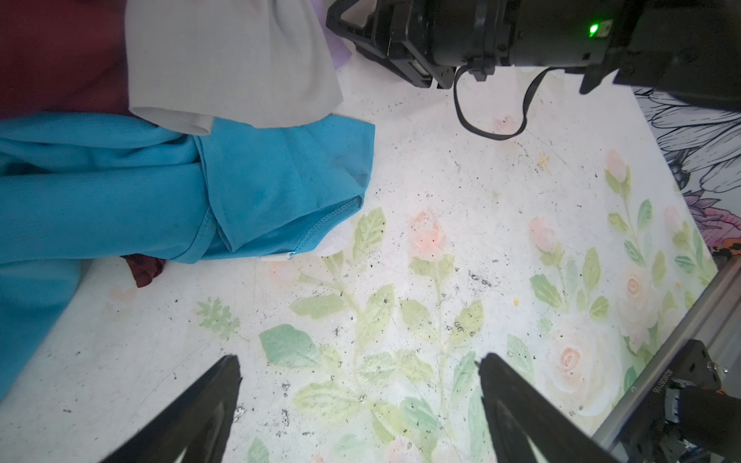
If the gripper stays where it is, which is farther from its fingertips, the blue cloth located at (x=112, y=185) or the lilac cloth located at (x=340, y=53)?
[1] the blue cloth
[2] the lilac cloth
2
Going sideways, which direction moves the gripper away from the maroon cloth located at (x=63, y=49): right or left?
[1] right
[2] left
1
i need to know: does the maroon cloth located at (x=63, y=49) go farther from the camera or closer to the camera when it's moved to the lilac cloth located at (x=340, y=53)?
[1] farther
[2] closer
1
The maroon cloth located at (x=63, y=49) remains still. In the picture, must the blue cloth located at (x=112, y=185) travel down or up to get to it?
[1] down
[2] up
2
